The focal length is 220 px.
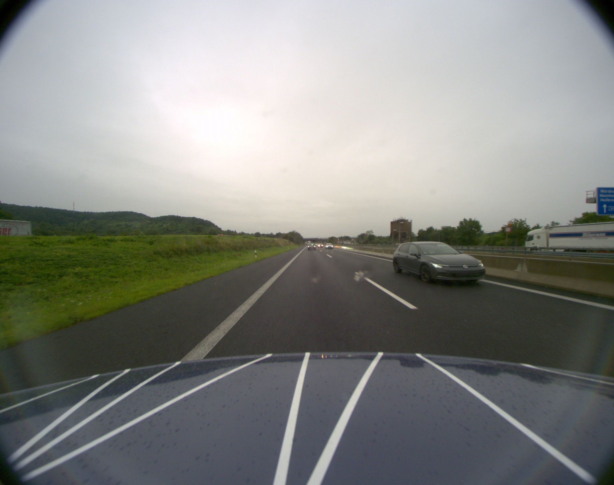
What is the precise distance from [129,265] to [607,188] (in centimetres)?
4999

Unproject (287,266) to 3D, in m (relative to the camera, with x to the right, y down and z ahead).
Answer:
(-1.53, 1.56, 15.74)

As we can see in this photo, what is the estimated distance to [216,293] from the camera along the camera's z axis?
25.1 feet

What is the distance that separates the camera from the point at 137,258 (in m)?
12.5

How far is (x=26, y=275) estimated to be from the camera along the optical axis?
755 centimetres

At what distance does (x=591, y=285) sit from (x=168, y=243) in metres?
23.7

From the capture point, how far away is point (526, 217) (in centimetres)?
5479

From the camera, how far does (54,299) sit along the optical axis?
267 inches

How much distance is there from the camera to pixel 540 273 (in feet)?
22.2

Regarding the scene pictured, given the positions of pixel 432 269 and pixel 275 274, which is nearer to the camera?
pixel 432 269

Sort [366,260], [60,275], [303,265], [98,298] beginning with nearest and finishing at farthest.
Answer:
1. [98,298]
2. [60,275]
3. [303,265]
4. [366,260]

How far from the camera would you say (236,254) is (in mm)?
24719

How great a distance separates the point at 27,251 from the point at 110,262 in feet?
10.4

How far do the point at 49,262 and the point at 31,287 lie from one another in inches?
86.2

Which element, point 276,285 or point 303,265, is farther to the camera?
point 303,265

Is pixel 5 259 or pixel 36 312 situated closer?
pixel 36 312

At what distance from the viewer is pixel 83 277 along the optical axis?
871 centimetres

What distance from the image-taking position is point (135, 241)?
1787 centimetres

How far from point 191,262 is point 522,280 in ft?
59.8

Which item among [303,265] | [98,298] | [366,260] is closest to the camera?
[98,298]

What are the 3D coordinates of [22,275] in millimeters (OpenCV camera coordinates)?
(-9899, 1050, 7469)

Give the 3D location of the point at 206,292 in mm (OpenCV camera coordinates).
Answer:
(-3649, 1716, 7770)

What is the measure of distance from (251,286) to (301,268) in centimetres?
585
